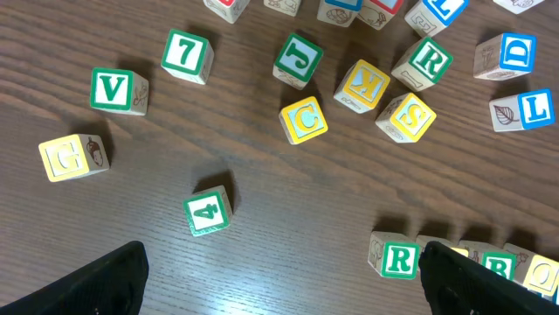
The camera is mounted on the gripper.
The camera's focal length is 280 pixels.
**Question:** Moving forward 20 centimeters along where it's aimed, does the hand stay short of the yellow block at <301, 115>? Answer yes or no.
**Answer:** no

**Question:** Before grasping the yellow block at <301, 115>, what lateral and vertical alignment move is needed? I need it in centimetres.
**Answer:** 1.7 centimeters to the right, 0.4 centimeters up

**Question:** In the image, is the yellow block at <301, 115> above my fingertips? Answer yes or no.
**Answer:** yes

